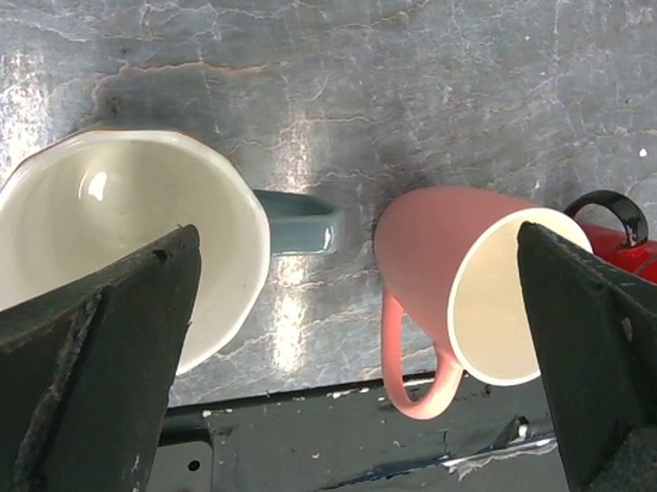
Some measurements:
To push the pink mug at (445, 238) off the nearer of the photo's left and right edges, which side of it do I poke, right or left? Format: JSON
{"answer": "left"}
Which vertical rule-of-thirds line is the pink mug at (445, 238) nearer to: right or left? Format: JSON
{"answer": "right"}
